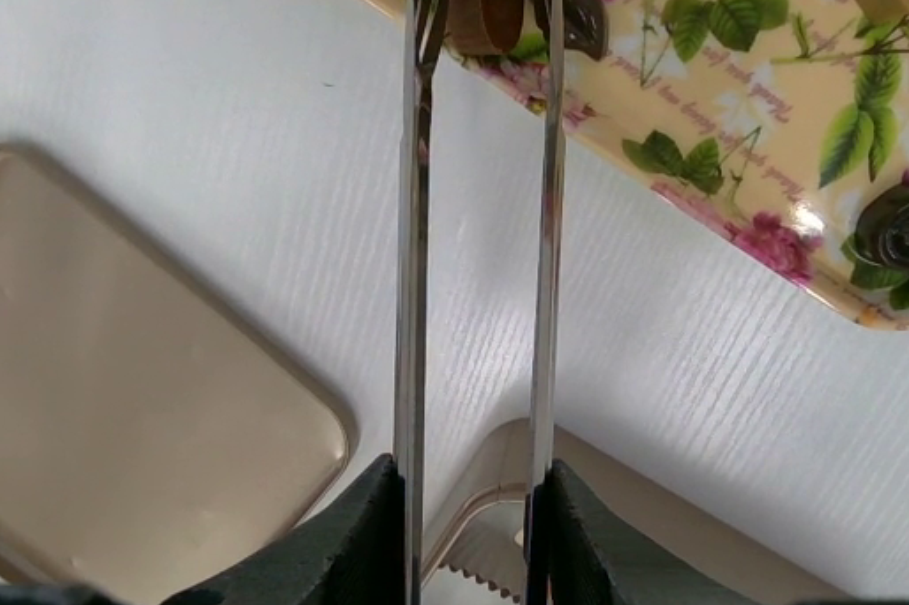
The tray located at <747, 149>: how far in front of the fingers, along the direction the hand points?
around 12.2 centimeters

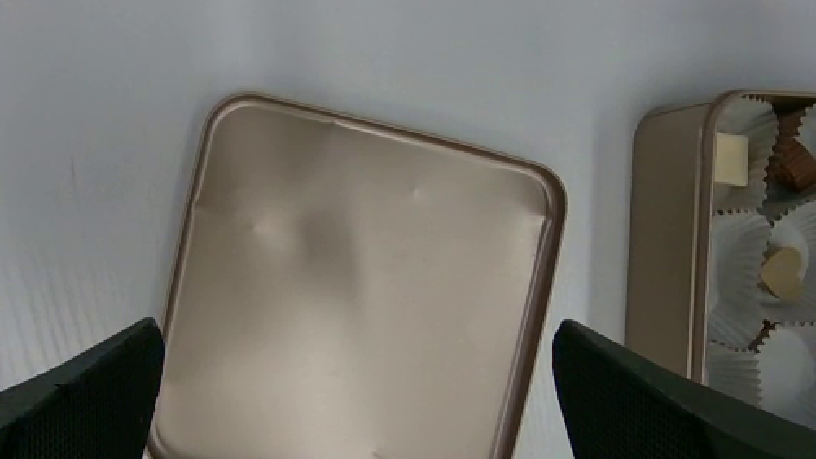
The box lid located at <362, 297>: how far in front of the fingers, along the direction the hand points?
around 11.1 centimeters

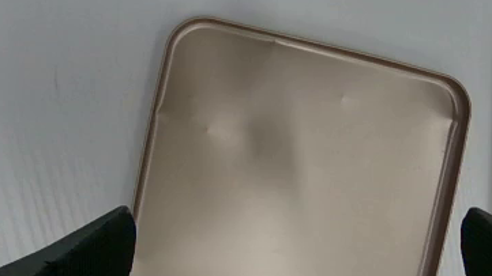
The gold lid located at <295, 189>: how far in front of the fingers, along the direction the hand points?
around 10.9 centimeters

